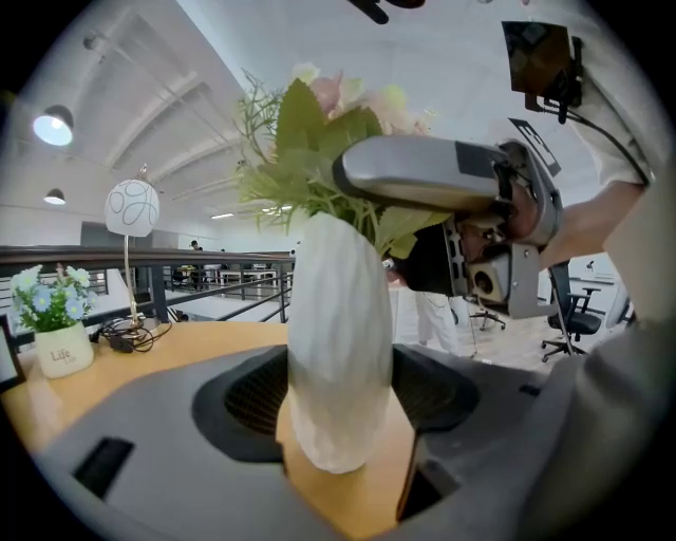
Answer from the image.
If I'm looking through this camera, how far away is the white ribbed vase near (338,349)?
(1) 6.6 centimetres
(2) 13.1 centimetres
(1) 6.6 centimetres

Let me check the distance from the white ribbed vase near (338,349) to the spot at pixel (194,328).
(1) 24.1 centimetres
(2) 48.6 centimetres
(3) 6.0 centimetres
(4) 12.0 centimetres
(2) 48.6 centimetres

ok so the spot at pixel (348,320) and the spot at pixel (194,328), which one is further away from the camera in this shot
(1) the spot at pixel (194,328)
(2) the spot at pixel (348,320)
(1) the spot at pixel (194,328)

Estimate the distance from the camera to the spot at pixel (332,330).
(1) 6.7 centimetres
(2) 4.0 centimetres
(3) 11.1 centimetres
(1) 6.7 centimetres

Is the spot at pixel (375,386) nearer than 10 centimetres to the camera or not?
(1) Yes
(2) No
(1) Yes

